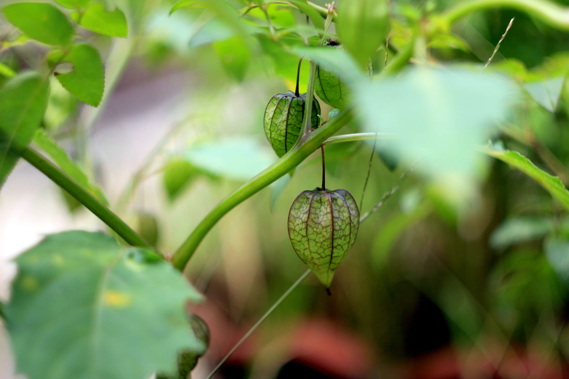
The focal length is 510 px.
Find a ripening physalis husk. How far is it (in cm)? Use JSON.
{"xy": [324, 229], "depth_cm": 15.2}
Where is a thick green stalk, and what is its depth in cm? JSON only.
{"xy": [259, 184], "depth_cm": 15.4}
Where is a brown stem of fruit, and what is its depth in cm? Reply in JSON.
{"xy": [323, 169], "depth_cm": 16.5}
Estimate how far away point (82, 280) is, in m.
0.12
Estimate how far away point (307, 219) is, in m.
0.15
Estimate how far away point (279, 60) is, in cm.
18.1
